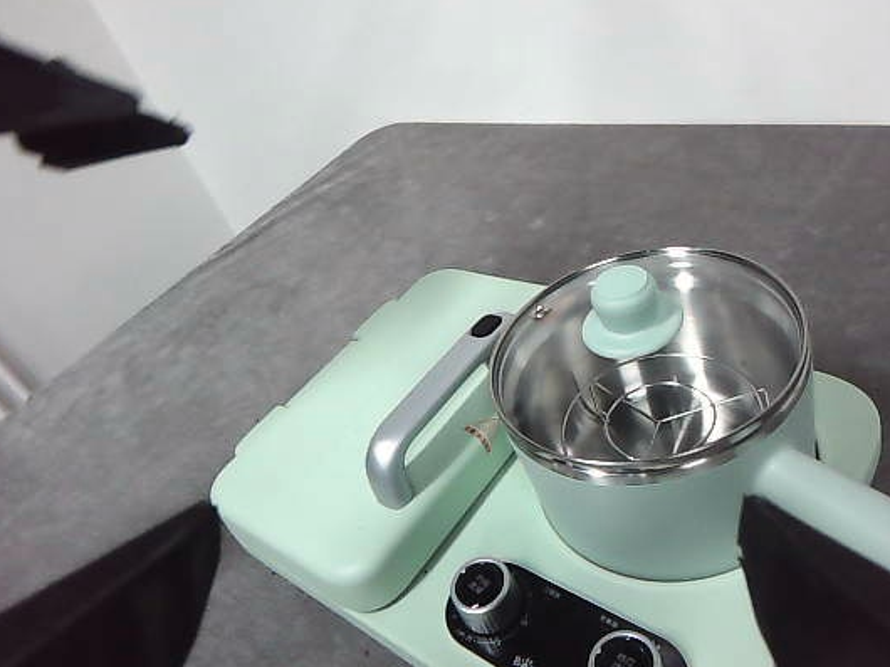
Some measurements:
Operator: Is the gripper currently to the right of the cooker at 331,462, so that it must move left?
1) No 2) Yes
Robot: 2
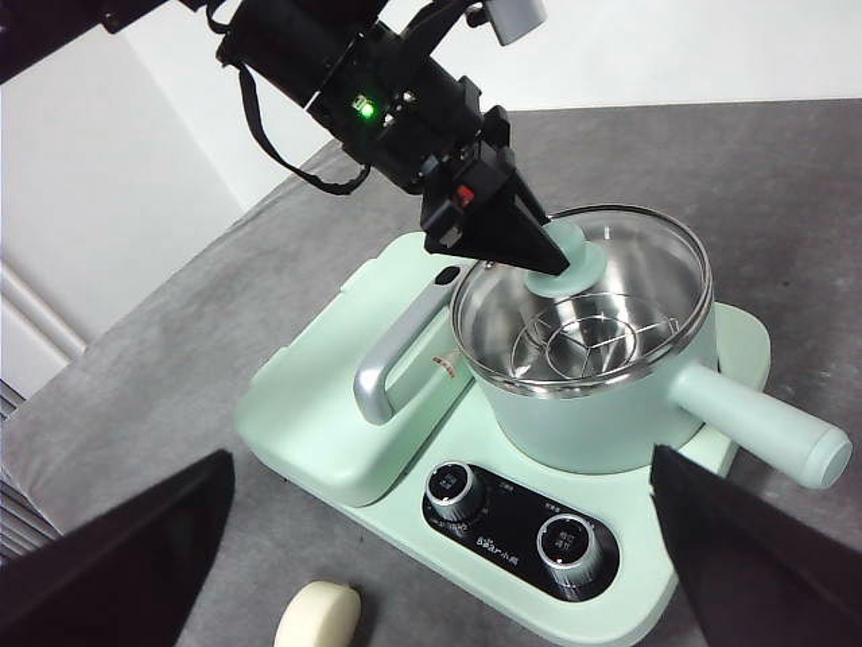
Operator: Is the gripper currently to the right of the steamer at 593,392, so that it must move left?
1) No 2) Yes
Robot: 1
